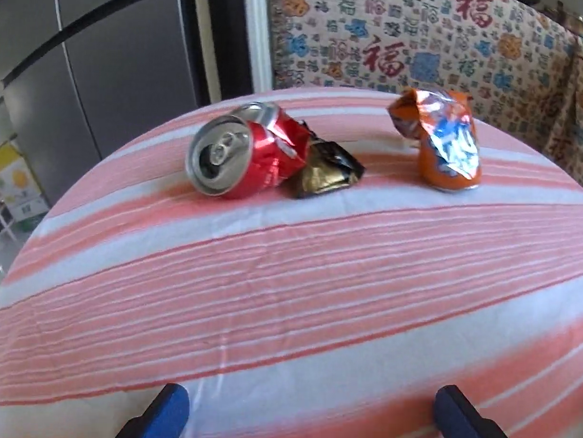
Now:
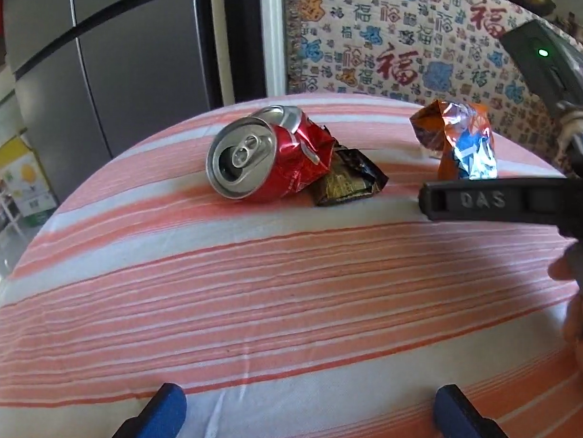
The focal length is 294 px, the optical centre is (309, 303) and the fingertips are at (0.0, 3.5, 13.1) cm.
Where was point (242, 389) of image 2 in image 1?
[219, 379]
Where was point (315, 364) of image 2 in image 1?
[289, 353]
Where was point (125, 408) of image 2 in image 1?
[113, 400]
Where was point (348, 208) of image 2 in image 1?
[326, 199]
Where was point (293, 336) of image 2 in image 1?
[269, 326]
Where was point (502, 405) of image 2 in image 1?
[486, 389]
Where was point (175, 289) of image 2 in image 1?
[158, 285]
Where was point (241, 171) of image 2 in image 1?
[219, 169]
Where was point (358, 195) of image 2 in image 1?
[335, 187]
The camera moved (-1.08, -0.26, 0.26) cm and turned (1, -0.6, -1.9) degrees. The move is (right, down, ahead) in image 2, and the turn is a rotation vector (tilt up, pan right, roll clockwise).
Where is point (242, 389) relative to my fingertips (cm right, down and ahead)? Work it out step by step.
Match in image 1: (219, 379)
Lens distortion: small
With the camera's turn undone = (219, 379) rotated by (-1, 0.6, 1.9) degrees = (219, 381)
Parallax in x = 219 - 242 = -23 px
Pixels from centre = 219 - 309 = -90 px
Depth = (focal length * move right - pixels from centre * move ahead) / parallax = (294 * (-1.08) - (-90) * 0.26) / (-23) = (-317.52 - (-23.4)) / (-23) = -294.12 / (-23) = 12.8 cm
Right of the camera: about -3.1 cm
Down from the camera: about 3.9 cm
From the fingertips = (right, down, depth) - fingertips = (-3.1, 3.9, 12.8) - (0.0, 3.5, 13.1) = (-3.1, 0.4, -0.3) cm
Would closing now pinch that exact spot? maybe
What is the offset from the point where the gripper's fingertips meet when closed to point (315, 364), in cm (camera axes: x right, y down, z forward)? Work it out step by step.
Match in image 1: (289, 353)
Lens distortion: small
With the camera's turn undone = (289, 353) rotated by (-1, 0.6, 1.9) degrees = (290, 358)
Parallax in x = 290 - 315 = -25 px
Pixels from centre = 290 - 309 = -19 px
Depth = (focal length * move right - pixels from centre * move ahead) / parallax = (294 * (-1.08) - (-19) * 0.26) / (-25) = (-317.52 - (-4.94)) / (-25) = -312.58 / (-25) = 12.5 cm
Right of the camera = (x - centre x) * depth / focal length = (315 - 309) * 12.5 / 294 = 0.3 cm
Down from the camera = (y - centre y) * depth / focal length = (364 - 303) * 12.5 / 294 = 2.6 cm
From the fingertips = (right, down, depth) - fingertips = (0.3, 2.6, 12.5) - (0.0, 3.5, 13.1) = (0.3, -0.9, -0.6) cm
Would closing now pinch that exact spot? yes
